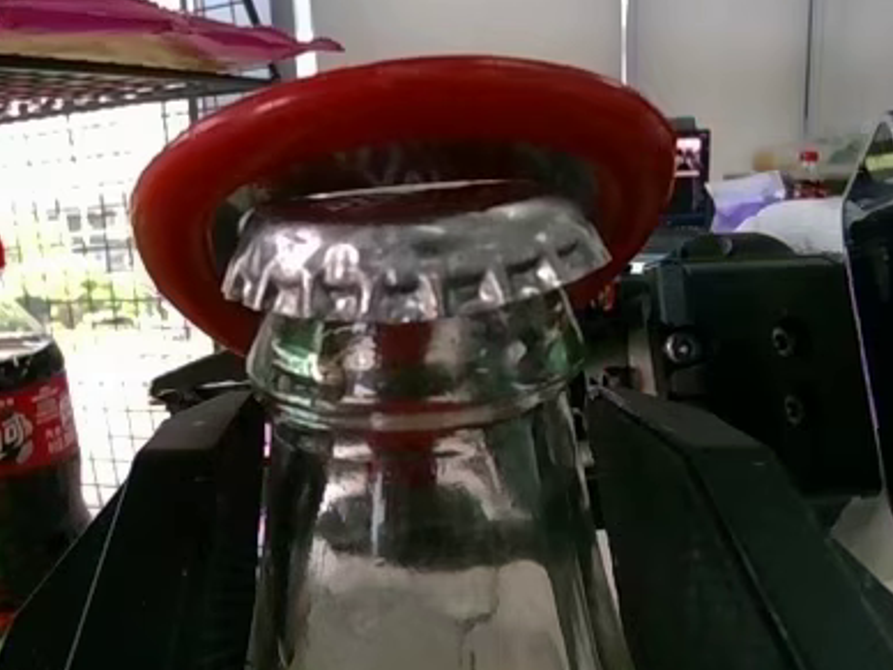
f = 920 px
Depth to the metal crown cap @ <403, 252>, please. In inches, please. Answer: Roughly 2.9 inches from the viewpoint.
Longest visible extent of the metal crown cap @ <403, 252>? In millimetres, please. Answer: It's 34 millimetres long.
